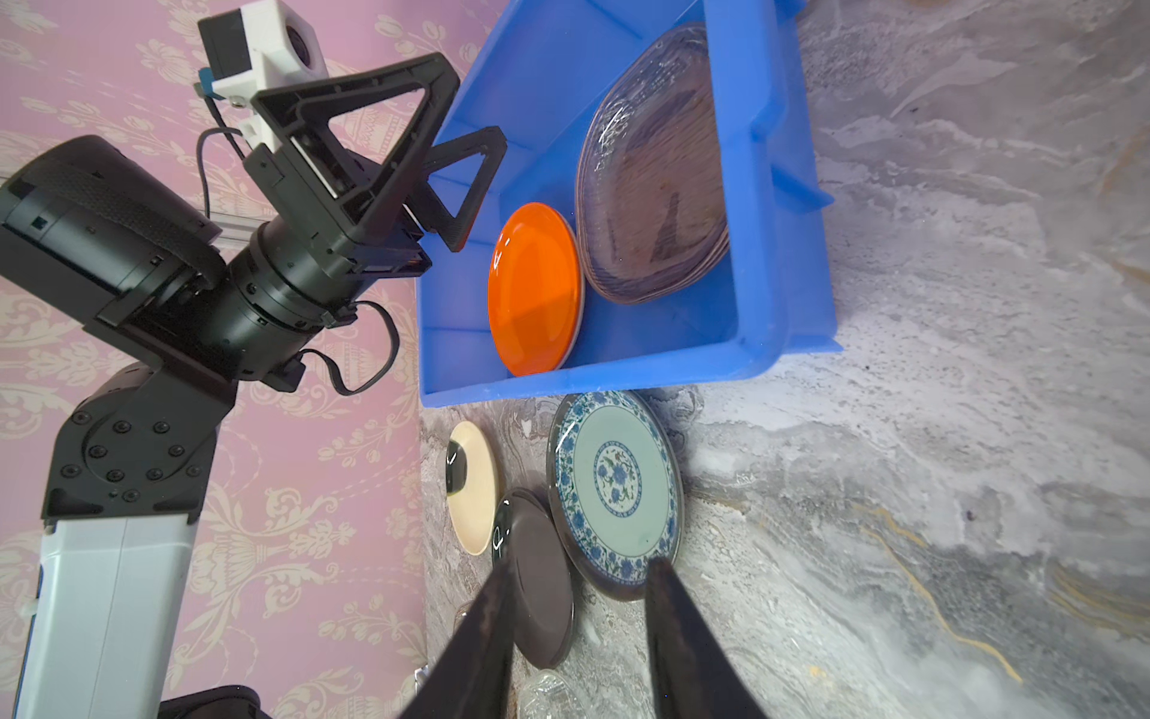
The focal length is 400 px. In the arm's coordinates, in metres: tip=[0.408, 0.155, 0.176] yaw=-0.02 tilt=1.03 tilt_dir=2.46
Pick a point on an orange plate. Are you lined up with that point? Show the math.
Orange plate: at (536, 278)
Spot straight below the gripper: (848, 487)
Gap right in the picture: about -0.245 m
Gap up in the picture: about 0.142 m
Picture right, in the arm's axes = (cos(yaw), sin(yaw)) = (cos(-0.02), sin(-0.02)) = (1.000, -0.020)
Picture up, in the arm's axes = (-sin(yaw), cos(yaw)) = (0.020, 1.000)
Move = gap right * picture right + gap up * picture up = -0.245 * (1.000, -0.020) + 0.142 * (0.020, 1.000) = (-0.242, 0.147) m
New position = tip + move = (0.408, 0.155) + (-0.242, 0.147) = (0.166, 0.302) m
Length of the move = sqrt((-0.242)^2 + 0.147^2) = 0.283 m
Lined up (within 0.02 m)? 0.283 >= 0.02, so no
